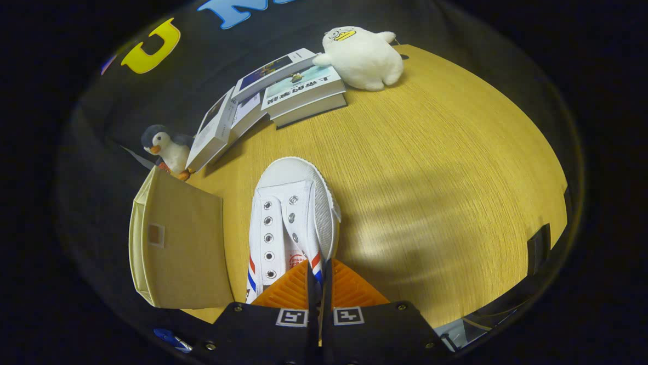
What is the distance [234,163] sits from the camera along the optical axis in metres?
0.396

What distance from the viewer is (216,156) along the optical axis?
39.9 cm

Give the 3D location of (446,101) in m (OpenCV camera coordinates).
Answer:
(0.231, -0.178, 0.247)

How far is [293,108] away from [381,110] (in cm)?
16.9

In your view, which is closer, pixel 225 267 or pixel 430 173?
pixel 430 173

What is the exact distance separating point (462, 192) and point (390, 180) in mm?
106

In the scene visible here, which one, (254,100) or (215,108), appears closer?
(254,100)

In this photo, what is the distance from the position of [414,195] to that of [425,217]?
36 mm

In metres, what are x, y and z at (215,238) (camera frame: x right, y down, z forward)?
(-0.207, 0.120, 0.283)

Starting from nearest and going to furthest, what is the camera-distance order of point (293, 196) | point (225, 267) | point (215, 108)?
point (293, 196)
point (225, 267)
point (215, 108)

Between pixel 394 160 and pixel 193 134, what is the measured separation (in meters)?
0.929

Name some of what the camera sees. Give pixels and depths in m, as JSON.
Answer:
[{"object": "storage box", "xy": [183, 245], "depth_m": 0.204}]

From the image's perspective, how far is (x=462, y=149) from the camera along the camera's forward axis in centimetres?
20.5

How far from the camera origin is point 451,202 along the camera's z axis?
189mm

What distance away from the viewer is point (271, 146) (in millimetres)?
362

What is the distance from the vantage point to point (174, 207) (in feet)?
0.718

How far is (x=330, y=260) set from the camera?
0.419 ft

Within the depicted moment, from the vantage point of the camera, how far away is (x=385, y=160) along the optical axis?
24.9 cm
